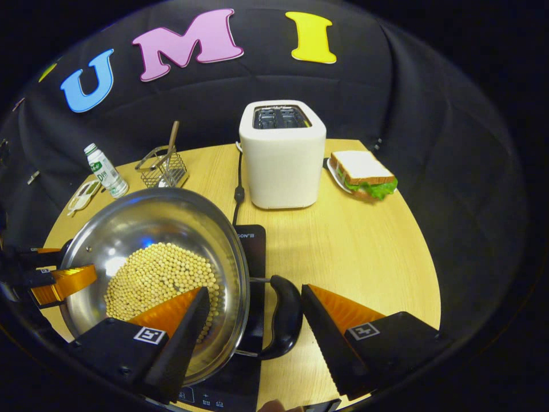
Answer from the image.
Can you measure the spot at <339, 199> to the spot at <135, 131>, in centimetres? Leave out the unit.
79.0
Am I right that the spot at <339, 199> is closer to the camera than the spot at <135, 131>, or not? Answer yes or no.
Yes
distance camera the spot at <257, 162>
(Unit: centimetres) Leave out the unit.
24.7
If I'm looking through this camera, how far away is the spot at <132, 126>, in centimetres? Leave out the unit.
51.6
